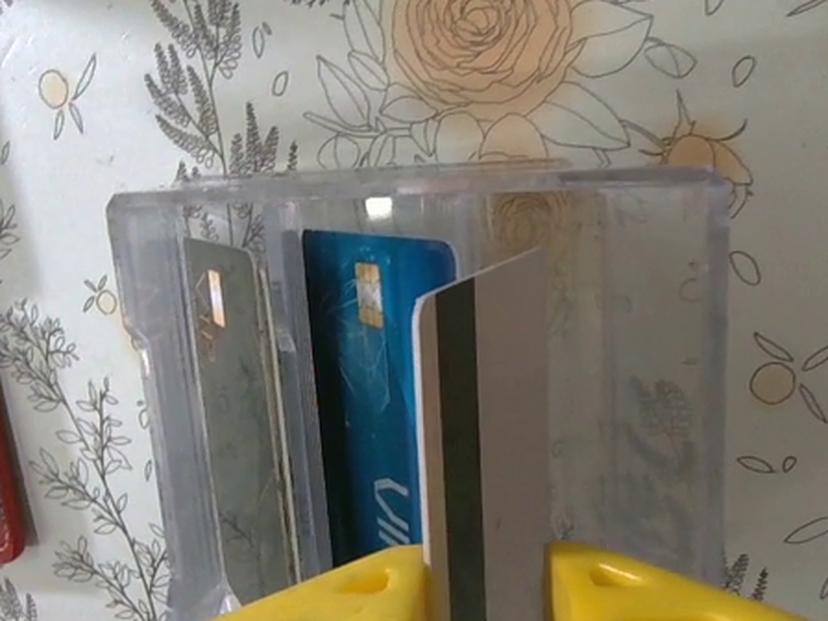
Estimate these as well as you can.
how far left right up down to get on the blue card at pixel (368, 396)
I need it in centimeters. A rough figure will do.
Roughly 2cm left and 0cm up.
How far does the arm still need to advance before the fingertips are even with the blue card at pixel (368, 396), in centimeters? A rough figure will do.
About 4cm.
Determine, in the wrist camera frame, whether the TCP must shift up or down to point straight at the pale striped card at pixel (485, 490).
Needs to go up.
